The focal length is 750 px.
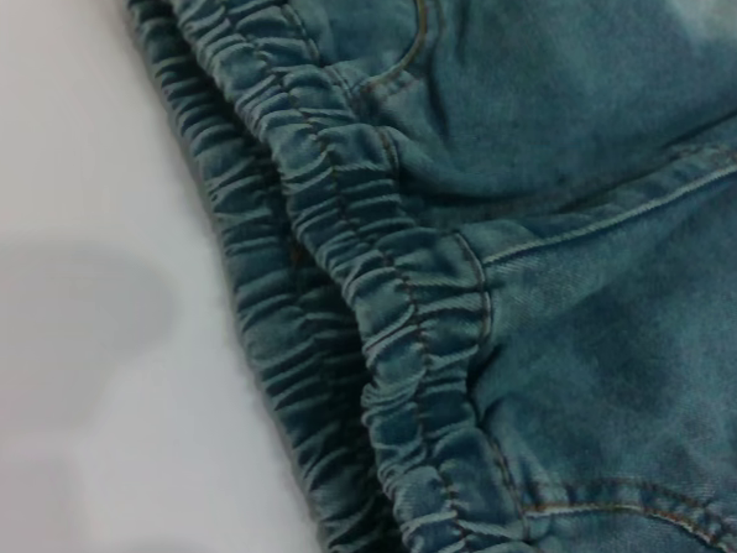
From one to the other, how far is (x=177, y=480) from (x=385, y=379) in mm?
62

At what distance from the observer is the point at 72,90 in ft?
0.729

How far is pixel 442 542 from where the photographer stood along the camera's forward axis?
0.667 ft

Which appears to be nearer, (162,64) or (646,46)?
(162,64)

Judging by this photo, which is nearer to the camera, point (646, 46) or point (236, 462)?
point (236, 462)

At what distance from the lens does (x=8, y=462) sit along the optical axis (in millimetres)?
182

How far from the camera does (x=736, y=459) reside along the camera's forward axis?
0.265 metres

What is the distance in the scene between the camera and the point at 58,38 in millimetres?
226

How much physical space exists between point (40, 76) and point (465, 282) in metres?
0.140

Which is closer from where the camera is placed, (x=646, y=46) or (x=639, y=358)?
(x=639, y=358)

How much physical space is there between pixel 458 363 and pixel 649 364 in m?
0.081

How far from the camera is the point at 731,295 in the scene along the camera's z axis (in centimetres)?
29.3

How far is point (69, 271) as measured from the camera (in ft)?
0.668

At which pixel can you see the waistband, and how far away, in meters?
(375, 296), 0.219 meters

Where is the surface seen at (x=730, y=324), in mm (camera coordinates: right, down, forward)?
(135, 18, 287)

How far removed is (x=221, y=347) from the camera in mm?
213

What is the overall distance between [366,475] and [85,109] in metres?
0.134

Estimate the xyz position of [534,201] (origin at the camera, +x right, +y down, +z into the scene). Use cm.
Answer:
(5.8, -2.6, 26.4)
